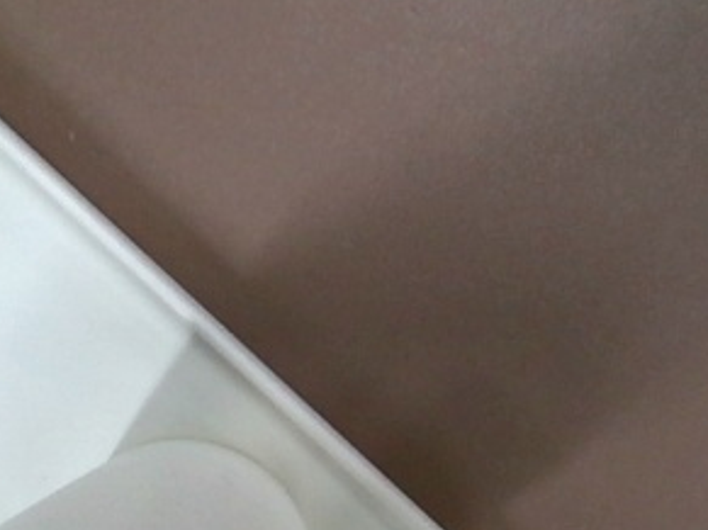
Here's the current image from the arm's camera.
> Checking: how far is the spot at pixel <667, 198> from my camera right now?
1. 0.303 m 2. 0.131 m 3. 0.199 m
3.
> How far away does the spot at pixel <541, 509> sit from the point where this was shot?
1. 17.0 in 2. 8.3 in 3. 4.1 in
2.
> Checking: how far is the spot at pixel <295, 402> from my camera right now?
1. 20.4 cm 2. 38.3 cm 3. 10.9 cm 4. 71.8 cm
1.
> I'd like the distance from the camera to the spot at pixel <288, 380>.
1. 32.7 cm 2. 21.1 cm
2.
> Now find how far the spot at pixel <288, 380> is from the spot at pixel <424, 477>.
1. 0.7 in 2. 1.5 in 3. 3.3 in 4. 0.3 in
2.
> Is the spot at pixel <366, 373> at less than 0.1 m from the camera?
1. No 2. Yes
1.
